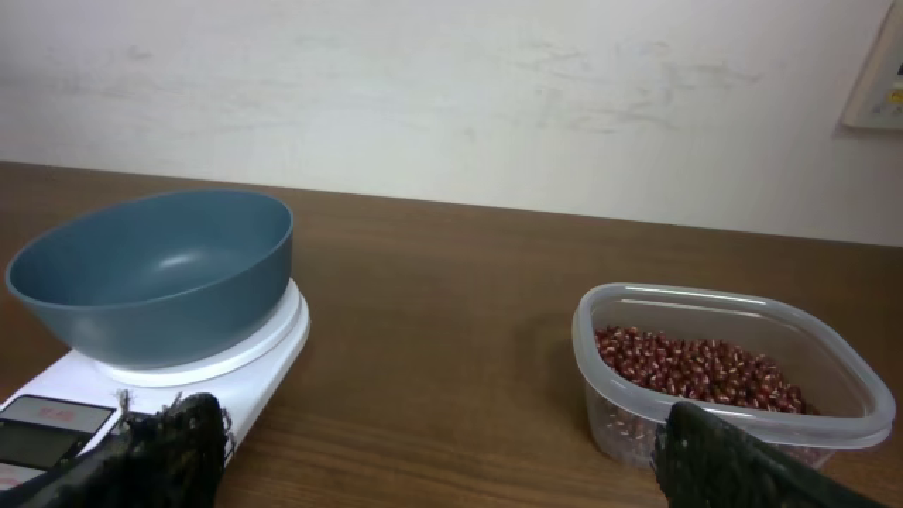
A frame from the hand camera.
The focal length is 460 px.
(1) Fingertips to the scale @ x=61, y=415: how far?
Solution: Distance is 30.4 cm.
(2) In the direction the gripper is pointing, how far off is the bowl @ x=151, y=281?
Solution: The bowl @ x=151, y=281: 24.9 cm.
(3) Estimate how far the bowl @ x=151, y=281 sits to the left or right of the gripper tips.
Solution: Just about 23.9 cm to the left.
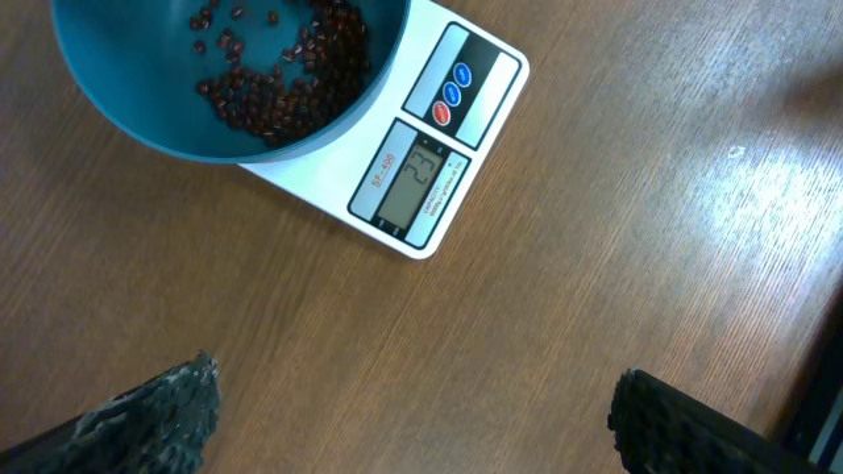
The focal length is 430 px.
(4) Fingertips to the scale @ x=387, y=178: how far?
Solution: Distance is 19.2 cm.
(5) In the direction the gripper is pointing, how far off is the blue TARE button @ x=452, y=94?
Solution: The blue TARE button @ x=452, y=94: 21.8 cm.
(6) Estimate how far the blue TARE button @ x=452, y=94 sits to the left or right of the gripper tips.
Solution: Just about 1.9 cm to the right.
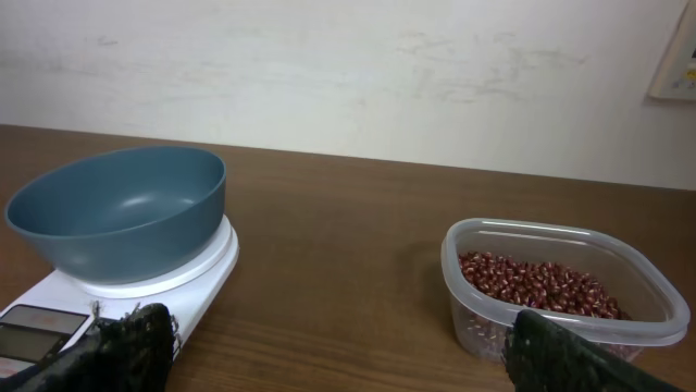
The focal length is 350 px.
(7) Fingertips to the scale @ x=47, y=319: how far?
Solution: Distance is 30.5 cm.
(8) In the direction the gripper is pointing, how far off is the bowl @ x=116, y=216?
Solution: The bowl @ x=116, y=216: 25.0 cm.
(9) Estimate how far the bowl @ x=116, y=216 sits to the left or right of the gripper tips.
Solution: Just about 24.0 cm to the left.
